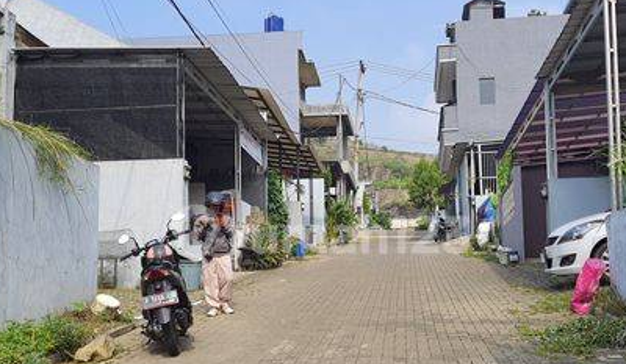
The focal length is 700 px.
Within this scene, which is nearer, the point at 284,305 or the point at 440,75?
the point at 284,305

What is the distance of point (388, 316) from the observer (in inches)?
380

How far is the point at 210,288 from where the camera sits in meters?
10.2

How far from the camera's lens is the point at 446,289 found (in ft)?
42.3

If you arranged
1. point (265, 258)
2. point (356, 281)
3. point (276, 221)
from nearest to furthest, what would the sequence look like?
point (356, 281)
point (265, 258)
point (276, 221)

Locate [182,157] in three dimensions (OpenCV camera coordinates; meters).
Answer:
(-2.56, -0.48, 13.82)

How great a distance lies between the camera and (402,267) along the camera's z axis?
18.6 metres

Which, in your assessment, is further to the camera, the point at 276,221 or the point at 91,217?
the point at 276,221

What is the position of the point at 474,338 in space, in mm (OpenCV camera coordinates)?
(1835, 1773, 7782)

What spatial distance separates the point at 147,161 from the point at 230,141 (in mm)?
7276

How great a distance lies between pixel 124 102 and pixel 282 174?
45.6 feet

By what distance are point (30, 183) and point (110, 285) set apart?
4.66m

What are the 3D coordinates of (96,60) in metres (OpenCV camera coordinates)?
(-4.22, -2.36, 13.88)

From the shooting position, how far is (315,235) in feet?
104

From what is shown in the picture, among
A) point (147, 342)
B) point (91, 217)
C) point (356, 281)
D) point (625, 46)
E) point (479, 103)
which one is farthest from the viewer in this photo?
point (479, 103)

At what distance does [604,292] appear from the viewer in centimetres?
963

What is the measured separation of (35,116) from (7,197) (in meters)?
6.61

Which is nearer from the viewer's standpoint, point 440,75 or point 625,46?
point 625,46

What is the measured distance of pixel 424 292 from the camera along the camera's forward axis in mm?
12464

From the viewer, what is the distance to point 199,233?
984 centimetres

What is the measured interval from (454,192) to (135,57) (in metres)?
29.3

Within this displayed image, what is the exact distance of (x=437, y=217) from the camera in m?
39.3

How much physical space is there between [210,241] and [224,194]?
1126mm
